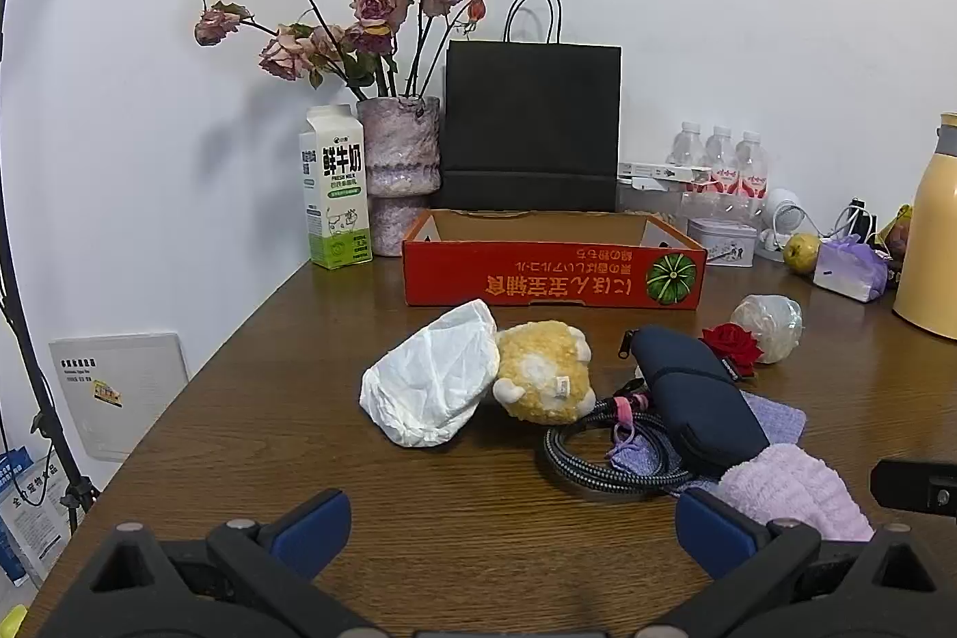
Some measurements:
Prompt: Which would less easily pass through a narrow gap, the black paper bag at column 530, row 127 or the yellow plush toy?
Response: the black paper bag

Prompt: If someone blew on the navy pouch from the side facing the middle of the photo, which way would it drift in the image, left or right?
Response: right

